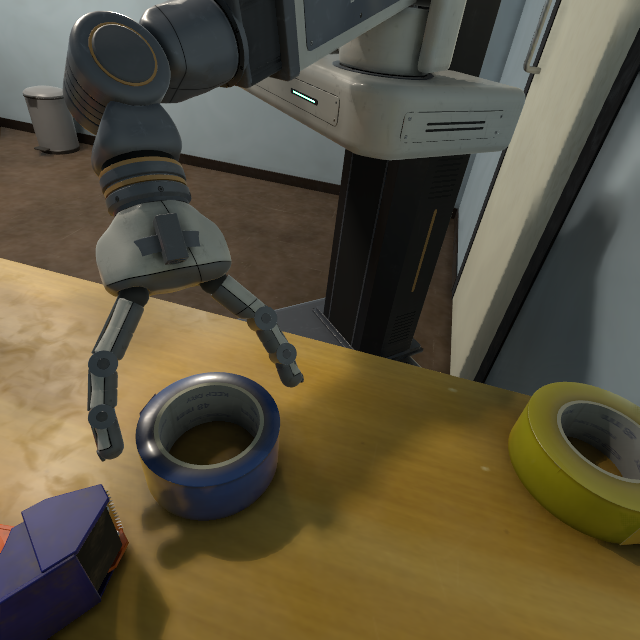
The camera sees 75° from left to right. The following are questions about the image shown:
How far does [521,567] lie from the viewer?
1.008ft

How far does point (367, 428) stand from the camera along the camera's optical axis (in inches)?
15.46

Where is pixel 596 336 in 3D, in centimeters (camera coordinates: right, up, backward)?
(36.6, -2.2, -55.2)

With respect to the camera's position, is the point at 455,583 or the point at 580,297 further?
the point at 580,297

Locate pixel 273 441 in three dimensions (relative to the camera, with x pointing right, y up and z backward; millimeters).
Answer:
(-35, -92, -315)

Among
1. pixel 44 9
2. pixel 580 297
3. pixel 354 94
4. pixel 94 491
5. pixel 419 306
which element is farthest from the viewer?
pixel 44 9

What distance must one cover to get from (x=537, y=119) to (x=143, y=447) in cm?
130.5

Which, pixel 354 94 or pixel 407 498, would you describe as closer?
pixel 407 498

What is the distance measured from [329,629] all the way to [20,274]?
1.742 feet

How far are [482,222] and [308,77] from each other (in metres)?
1.21

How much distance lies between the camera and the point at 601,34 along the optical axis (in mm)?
818

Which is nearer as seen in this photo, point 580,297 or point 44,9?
point 580,297

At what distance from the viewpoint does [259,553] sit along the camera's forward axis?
296 millimetres

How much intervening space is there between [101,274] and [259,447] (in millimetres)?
165

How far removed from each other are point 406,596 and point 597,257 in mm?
547

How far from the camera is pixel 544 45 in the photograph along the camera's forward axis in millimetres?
1306

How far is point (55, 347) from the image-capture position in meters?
0.43

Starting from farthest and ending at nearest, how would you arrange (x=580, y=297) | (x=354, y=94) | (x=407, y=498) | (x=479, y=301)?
1. (x=479, y=301)
2. (x=580, y=297)
3. (x=354, y=94)
4. (x=407, y=498)

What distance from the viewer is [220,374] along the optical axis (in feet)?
1.19

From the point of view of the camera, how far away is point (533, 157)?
43.32 inches

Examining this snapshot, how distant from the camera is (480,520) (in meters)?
0.33

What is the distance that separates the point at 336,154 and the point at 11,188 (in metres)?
1.89

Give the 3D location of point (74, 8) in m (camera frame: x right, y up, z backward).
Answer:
(-1.500, 1.904, -2.544)
